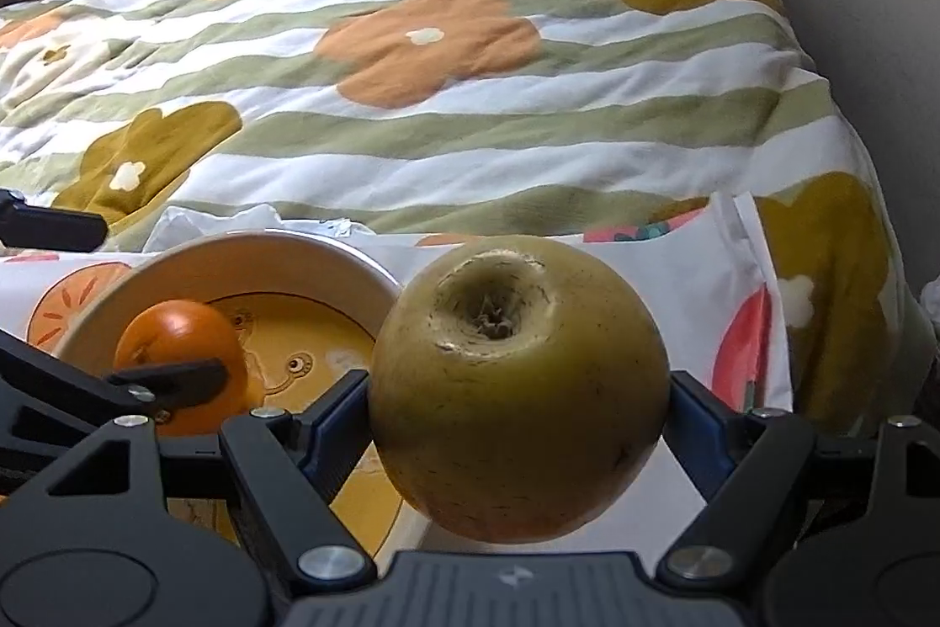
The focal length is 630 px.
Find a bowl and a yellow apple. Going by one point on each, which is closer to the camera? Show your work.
Bowl: at (305, 305), depth ≈ 27.9 cm
Yellow apple: at (521, 366), depth ≈ 10.7 cm
Compare the depths: 10.7 < 27.9
Closer to the camera: yellow apple
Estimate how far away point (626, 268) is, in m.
0.290
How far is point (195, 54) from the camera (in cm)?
81.4
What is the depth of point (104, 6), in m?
0.965
